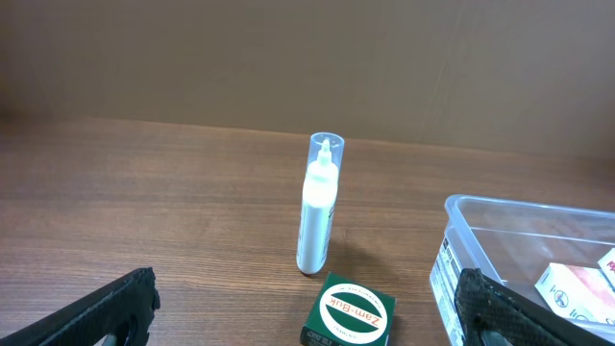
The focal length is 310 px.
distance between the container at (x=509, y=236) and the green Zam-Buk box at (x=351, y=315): 18 centimetres
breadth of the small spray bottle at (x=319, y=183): 3 centimetres
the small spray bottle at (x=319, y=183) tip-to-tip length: 14 centimetres
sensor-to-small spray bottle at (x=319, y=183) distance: 27 centimetres
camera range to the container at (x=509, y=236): 31 centimetres
